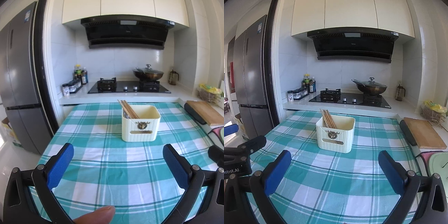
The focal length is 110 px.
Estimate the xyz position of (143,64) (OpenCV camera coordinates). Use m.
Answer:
(0.376, -0.584, 1.174)

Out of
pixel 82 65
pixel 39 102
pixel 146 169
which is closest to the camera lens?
pixel 146 169

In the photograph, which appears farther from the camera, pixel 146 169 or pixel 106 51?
pixel 106 51

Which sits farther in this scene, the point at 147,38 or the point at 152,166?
the point at 147,38

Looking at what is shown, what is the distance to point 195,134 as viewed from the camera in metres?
0.44

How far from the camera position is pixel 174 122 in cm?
56.0

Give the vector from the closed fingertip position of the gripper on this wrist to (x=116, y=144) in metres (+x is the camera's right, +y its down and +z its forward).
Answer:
(0.014, 0.104, 0.323)

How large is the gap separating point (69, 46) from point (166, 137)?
1.20m

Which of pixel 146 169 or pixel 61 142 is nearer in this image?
pixel 146 169

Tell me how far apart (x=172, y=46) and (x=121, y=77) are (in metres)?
0.82

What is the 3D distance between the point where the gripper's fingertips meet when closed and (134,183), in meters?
0.26

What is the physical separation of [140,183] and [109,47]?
1.30 meters

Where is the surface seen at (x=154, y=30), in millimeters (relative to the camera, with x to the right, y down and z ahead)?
(428, -856, 807)

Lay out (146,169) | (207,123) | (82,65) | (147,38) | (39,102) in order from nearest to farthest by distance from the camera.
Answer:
(146,169), (207,123), (39,102), (147,38), (82,65)

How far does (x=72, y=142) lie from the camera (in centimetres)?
46.4

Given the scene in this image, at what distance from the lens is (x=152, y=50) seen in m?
1.08

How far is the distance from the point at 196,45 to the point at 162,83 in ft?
2.13

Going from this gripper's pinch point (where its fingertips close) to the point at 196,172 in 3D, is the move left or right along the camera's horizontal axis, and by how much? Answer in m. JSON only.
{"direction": "right", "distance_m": 0.057}

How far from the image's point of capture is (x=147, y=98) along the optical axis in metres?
0.78

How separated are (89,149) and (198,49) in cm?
115.5

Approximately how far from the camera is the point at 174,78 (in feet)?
3.57

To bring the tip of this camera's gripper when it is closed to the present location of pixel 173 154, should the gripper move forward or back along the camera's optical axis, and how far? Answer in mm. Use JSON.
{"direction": "back", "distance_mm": 50}

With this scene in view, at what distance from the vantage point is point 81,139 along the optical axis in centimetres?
48.3

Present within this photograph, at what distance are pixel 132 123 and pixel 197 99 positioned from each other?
752 millimetres

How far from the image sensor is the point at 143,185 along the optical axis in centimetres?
27.3

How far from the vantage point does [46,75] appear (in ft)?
2.17

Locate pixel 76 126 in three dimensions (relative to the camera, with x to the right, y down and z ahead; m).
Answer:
(-0.207, 0.079, 0.585)
